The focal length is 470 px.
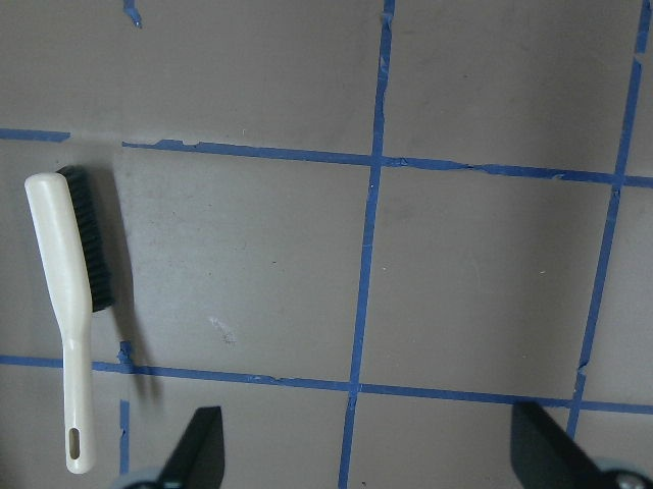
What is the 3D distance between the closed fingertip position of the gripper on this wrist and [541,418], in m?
0.06

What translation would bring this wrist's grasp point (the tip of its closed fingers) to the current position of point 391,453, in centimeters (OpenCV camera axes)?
(5.7, 17.1, 35.8)

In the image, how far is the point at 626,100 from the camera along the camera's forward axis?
0.45 m

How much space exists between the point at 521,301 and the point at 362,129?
237mm

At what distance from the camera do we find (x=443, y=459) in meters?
0.52

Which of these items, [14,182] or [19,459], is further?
[19,459]

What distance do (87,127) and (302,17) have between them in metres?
0.23

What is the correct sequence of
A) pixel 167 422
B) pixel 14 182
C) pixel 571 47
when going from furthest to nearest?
pixel 167 422
pixel 14 182
pixel 571 47

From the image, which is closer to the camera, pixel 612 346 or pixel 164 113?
pixel 164 113

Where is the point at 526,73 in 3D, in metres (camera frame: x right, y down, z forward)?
(0.187, -0.161, 0.446)

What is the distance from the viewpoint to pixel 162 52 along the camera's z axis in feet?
1.47

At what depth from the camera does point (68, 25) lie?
0.45 meters

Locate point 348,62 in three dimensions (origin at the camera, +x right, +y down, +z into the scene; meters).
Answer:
(0.019, -0.172, 0.447)

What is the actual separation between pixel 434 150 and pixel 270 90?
0.548 ft

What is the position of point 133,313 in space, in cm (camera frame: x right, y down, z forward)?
(-20.5, 7.2, 49.7)

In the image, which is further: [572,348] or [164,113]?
[572,348]

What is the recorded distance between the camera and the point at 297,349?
0.50m

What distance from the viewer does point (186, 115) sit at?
18.08 inches

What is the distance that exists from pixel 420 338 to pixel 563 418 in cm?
17.9

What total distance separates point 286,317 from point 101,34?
12.89 inches

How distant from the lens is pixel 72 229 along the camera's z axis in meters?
0.43

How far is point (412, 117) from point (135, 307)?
34.1cm

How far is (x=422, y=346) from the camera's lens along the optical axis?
496 mm

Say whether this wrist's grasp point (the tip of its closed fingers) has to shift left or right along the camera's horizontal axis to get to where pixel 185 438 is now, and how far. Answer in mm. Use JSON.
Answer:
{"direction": "left", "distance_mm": 49}

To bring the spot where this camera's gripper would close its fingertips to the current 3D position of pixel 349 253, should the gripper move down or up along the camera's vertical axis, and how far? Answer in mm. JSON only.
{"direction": "up", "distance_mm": 49}

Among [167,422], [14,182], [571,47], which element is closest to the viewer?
[571,47]

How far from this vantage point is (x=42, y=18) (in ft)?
1.46
